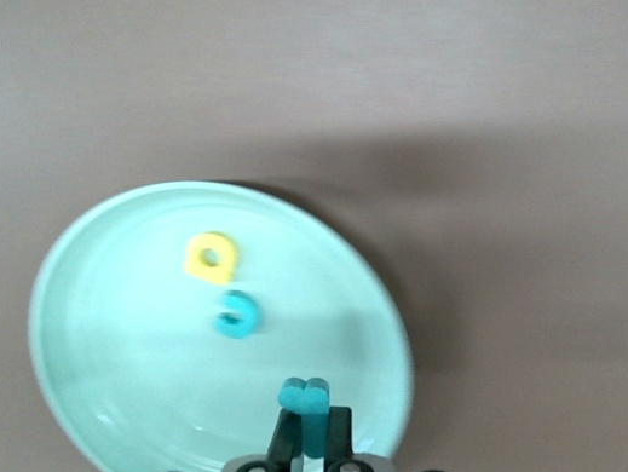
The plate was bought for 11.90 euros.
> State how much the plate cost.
The plate cost 11.90 euros.
> farther from camera: pixel <530, 113> than pixel <570, 416>? Yes or no?
No.
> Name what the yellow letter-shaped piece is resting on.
The pale green plate
> Tell me how far into the scene the green plate near <110, 349> sits, measured from the camera. Answer in millimeters. No need to be exact. Write numbers in words.
Two hundred sixty-eight millimetres.
> From where the camera sits, does pixel <121, 418> lie nearer than pixel <26, 19>? Yes or no?
No.
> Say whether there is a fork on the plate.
No, there isn't
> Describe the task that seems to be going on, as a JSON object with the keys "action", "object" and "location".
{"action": "picking up or placing", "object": "blue piece held in the gripper", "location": "pale green plate"}
> Has pixel <122, 335> got more than 100 millimetres of space between it and the camera? Yes or no?
Yes.
